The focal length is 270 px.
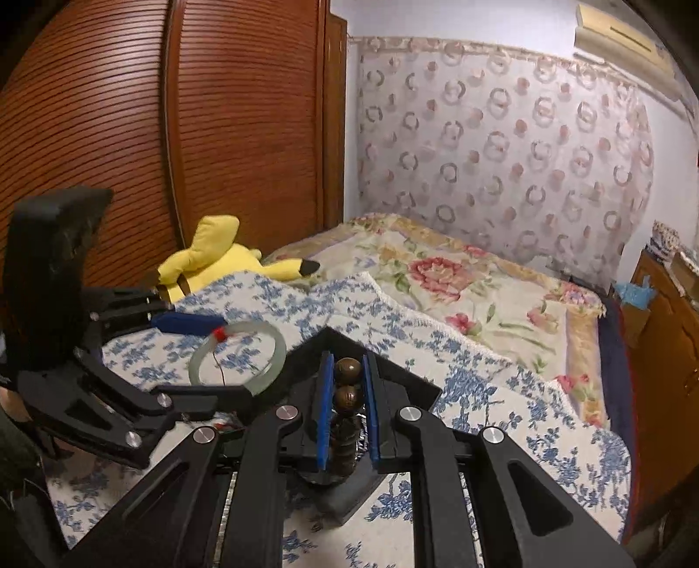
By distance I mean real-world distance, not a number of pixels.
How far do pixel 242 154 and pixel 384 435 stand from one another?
1019 millimetres

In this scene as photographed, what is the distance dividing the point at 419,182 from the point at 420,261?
1.073m

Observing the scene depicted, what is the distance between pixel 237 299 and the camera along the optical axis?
1.300 ft

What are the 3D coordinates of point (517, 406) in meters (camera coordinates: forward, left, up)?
(0.236, -0.187, -0.124)

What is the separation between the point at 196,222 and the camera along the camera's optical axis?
0.783 metres

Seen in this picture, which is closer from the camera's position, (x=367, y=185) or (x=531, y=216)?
(x=531, y=216)

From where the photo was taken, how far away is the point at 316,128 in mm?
1069

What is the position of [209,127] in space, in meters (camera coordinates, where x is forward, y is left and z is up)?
(0.674, 0.455, 0.549)

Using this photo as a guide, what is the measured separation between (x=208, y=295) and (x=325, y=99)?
110.1cm

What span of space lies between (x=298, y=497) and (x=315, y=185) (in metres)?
1.263

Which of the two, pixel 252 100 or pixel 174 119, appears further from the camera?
pixel 252 100

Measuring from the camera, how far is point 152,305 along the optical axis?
0.158 metres

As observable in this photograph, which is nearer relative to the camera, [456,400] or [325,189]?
[456,400]

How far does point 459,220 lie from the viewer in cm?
183.7

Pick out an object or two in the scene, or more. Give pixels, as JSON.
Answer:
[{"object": "wooden bead bracelet", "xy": [348, 372]}]

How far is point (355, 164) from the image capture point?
6.897 ft

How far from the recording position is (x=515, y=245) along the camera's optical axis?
65.40 inches

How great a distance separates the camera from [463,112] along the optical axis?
55.82 inches
